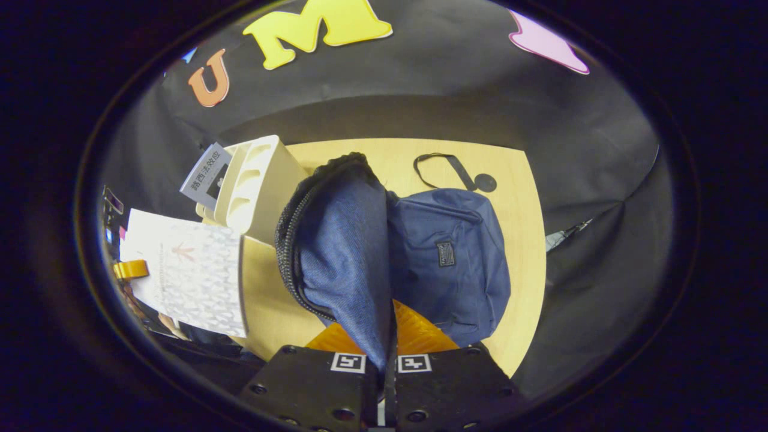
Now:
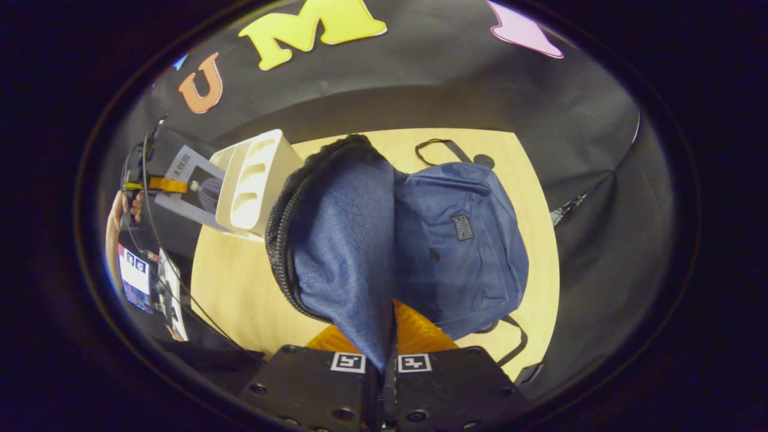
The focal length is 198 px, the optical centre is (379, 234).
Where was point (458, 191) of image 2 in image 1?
[447, 218]
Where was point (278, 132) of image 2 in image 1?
[275, 138]
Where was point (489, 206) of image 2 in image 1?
[477, 235]
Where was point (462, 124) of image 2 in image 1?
[469, 138]
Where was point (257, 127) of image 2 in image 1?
[261, 125]
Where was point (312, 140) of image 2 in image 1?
[314, 141]
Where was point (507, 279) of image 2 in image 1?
[482, 308]
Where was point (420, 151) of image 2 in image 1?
[419, 165]
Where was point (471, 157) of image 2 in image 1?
[473, 176]
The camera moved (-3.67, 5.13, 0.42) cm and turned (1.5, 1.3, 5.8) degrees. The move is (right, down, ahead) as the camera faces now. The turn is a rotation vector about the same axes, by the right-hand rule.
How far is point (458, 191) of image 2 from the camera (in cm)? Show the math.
In image 1: (447, 218)
Lens distortion: too large to triangulate
Estimated depth ≈ 34.2 cm
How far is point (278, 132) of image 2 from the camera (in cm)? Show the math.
In image 1: (275, 138)
Lens distortion: too large to triangulate
Estimated depth ≈ 34.6 cm
